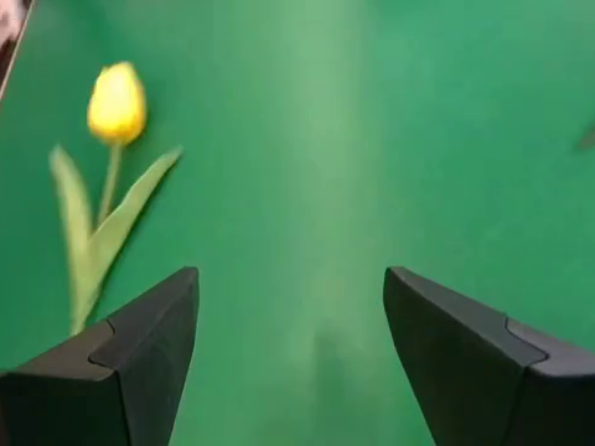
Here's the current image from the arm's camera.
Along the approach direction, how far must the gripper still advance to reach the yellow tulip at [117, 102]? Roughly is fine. Approximately 17 centimeters.
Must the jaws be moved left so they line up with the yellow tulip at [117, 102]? Yes.
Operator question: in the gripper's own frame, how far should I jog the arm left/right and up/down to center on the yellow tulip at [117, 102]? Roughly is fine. 10 centimeters to the left, 4 centimeters up.
